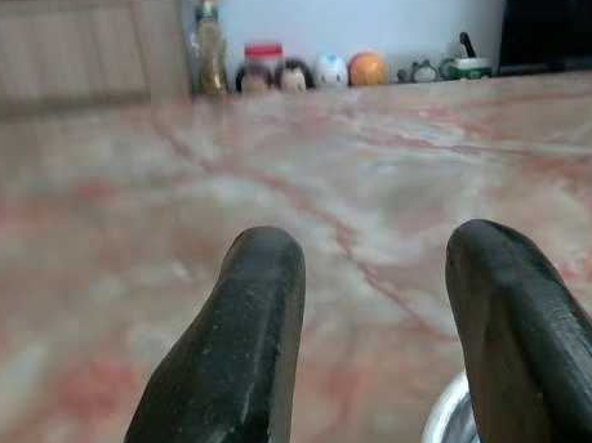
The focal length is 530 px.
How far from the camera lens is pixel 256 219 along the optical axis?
1.434ft

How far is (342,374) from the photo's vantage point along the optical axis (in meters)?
0.273

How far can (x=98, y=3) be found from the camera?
0.879 meters

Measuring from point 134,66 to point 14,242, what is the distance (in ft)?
1.872

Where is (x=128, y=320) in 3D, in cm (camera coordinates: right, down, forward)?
(-10.2, 6.1, 33.1)

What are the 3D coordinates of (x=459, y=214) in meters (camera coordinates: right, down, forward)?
(0.134, -0.005, 0.420)

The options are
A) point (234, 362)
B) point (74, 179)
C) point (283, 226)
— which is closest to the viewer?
point (234, 362)

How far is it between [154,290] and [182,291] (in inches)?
0.78

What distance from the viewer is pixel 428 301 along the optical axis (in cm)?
32.1

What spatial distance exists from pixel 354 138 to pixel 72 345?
38.9 centimetres

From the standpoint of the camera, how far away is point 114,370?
29.1cm

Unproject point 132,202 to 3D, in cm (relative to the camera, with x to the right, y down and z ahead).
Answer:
(-14.7, -1.6, 48.9)

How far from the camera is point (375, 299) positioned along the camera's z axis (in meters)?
0.328

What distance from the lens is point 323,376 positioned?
0.895ft

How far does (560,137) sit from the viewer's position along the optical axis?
569 mm

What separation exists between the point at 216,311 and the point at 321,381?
21.4 centimetres

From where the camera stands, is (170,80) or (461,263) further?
(170,80)

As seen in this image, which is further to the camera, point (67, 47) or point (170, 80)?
point (170, 80)

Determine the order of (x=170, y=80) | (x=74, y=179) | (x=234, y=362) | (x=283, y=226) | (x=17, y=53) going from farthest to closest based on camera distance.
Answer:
(x=170, y=80) > (x=17, y=53) > (x=74, y=179) > (x=283, y=226) > (x=234, y=362)

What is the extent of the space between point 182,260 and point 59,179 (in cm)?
24.0

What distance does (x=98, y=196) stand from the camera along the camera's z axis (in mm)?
507

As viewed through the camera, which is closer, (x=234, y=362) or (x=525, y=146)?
(x=234, y=362)

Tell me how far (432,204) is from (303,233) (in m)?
0.117
